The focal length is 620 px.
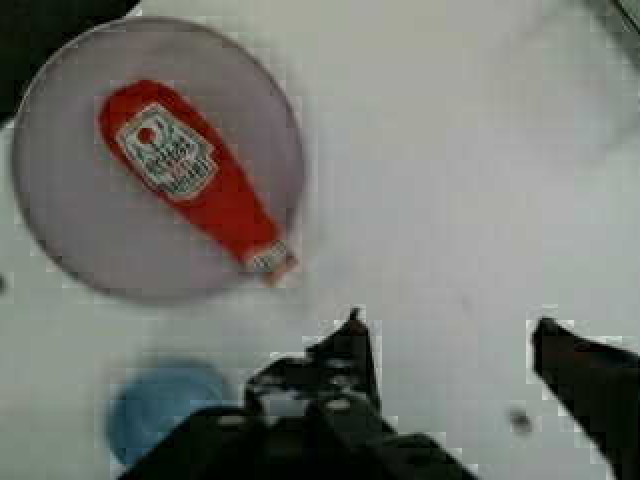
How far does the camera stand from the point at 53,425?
531mm

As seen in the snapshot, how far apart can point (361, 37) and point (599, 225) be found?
0.254 metres

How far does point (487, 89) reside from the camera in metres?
0.507

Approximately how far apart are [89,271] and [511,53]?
39.1 centimetres

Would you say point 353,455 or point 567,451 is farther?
point 567,451

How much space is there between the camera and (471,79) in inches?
19.93

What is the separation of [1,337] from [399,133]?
1.228ft

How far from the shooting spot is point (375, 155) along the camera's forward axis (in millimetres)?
510

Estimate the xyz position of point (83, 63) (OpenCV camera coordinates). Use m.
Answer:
(-0.188, -0.141, 0.496)

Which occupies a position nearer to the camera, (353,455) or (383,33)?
(353,455)

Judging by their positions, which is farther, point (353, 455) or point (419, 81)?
point (419, 81)

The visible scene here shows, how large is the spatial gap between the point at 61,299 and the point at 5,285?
4.6 cm

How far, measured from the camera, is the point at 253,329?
0.527 meters

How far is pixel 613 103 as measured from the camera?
509 millimetres

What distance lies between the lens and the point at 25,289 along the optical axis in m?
0.525

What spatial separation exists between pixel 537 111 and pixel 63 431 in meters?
0.481

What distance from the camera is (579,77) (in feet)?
1.662

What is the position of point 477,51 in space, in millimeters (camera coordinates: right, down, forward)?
(129, -155, 504)

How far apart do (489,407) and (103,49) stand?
431mm

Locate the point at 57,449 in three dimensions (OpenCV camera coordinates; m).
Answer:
(-0.222, 0.177, 0.532)

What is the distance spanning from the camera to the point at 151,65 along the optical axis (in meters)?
0.499
